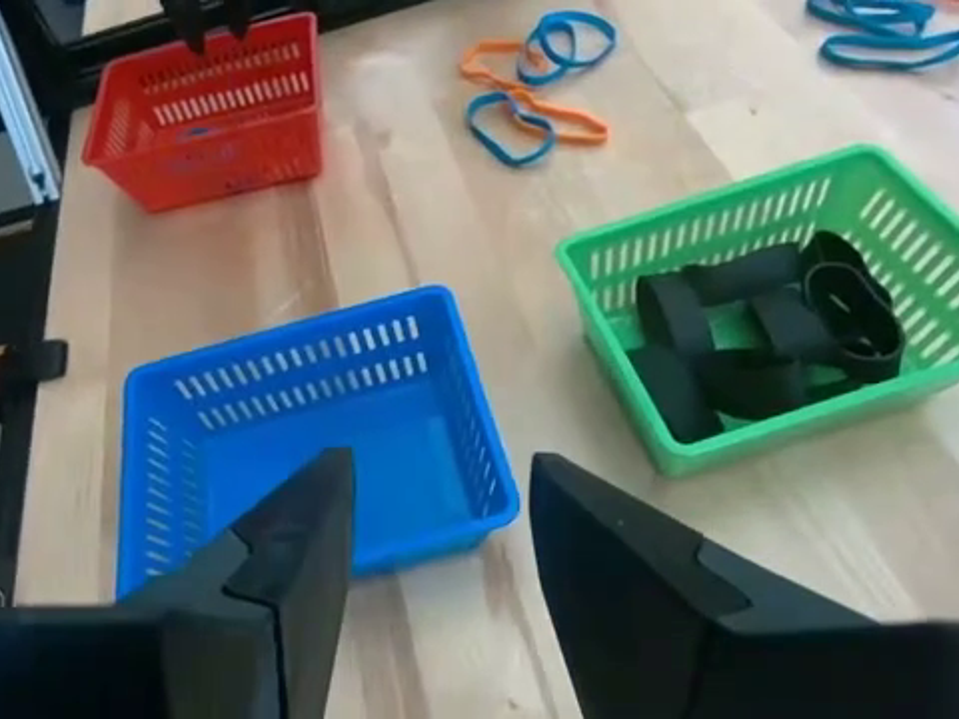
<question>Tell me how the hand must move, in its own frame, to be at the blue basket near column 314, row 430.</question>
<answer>Left 4.6 cm / down 8.8 cm / forward 19.4 cm</answer>
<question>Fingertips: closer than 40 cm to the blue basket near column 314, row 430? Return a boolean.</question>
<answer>True</answer>
